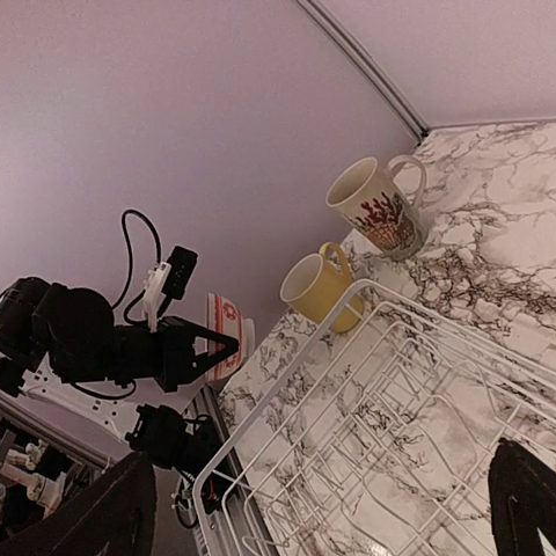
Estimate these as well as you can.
Prompt: Relative to the cream mug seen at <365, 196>, is the camera's pointing error a rightward one?
Response: No

Prompt: The rack seen at <365, 448> would fall on which page of a book spread, left or right, if the image is printed as-is?
Response: Right

Prompt: If you cut the photo in half but wanted to keep the cream mug, which half would you keep, right or left?
Response: Right

